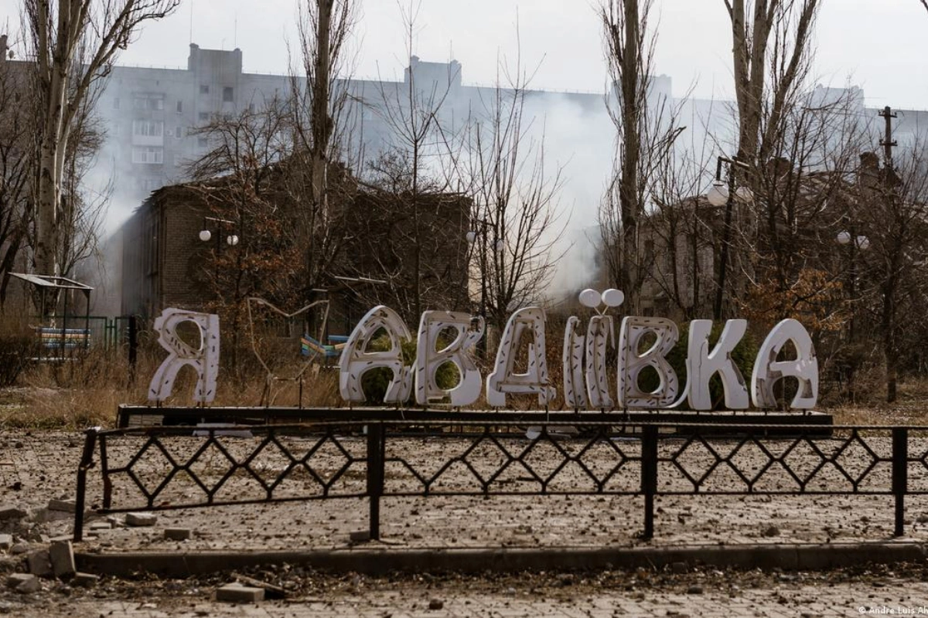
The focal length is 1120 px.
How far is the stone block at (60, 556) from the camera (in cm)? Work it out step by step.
Edges: (62, 540), (62, 577)
True size ≈ 22.0 cm
Size in the image = 577 − 540 = 37 px
Distance = focal length × true size ÷ size in the image = 1120 × 22.0 ÷ 37 = 665.9 cm
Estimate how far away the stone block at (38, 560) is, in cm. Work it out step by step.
Edges: (41, 548), (41, 576)
True size ≈ 16.8 cm
Size in the image = 576 − 548 = 28 px
Distance = focal length × true size ÷ size in the image = 1120 × 16.8 ÷ 28 = 672.0 cm
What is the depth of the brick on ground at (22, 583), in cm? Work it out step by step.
Edges: (6, 582), (41, 584)
True size ≈ 19.6 cm
Size in the image = √((41 − 6)² + (584 − 582)²) = 35 px
Distance = focal length × true size ÷ size in the image = 1120 × 19.6 ÷ 35 = 627.2 cm
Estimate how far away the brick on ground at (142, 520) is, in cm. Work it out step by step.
Edges: (124, 519), (157, 519)
True size ≈ 23.3 cm
Size in the image = 157 − 124 = 33 px
Distance = focal length × true size ÷ size in the image = 1120 × 23.3 ÷ 33 = 790.8 cm
